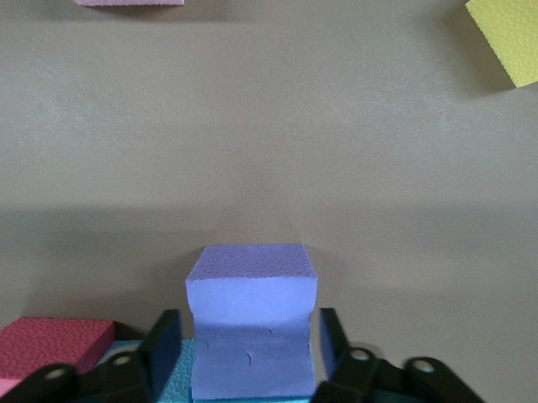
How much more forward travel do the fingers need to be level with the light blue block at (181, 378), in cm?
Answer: Along where the gripper points, the separation between its tips and the light blue block at (181, 378) is 1.1 cm.
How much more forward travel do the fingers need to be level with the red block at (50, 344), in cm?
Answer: Along where the gripper points, the separation between its tips and the red block at (50, 344) is 1.4 cm.
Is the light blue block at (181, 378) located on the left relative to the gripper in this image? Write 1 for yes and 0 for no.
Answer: 1
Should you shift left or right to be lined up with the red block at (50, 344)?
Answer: Relative to the gripper, the red block at (50, 344) is on the left.
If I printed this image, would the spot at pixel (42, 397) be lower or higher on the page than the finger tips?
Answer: In the image, the spot at pixel (42, 397) appears lower than the finger tips.
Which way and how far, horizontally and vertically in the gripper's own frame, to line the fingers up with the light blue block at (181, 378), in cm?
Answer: Aligning the claw with the light blue block at (181, 378) in the gripper's frame takes 3.9 cm left and 3.9 cm down.
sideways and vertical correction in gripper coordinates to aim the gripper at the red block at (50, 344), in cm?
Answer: To center the red block at (50, 344) on the tool axis, the gripper moves 11.2 cm left and 2.1 cm down.
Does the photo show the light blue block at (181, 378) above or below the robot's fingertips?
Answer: In the photo, the light blue block at (181, 378) is below the robot's fingertips.
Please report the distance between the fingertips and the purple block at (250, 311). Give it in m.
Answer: The purple block at (250, 311) sits 0.027 m from the gripper's fingertips.
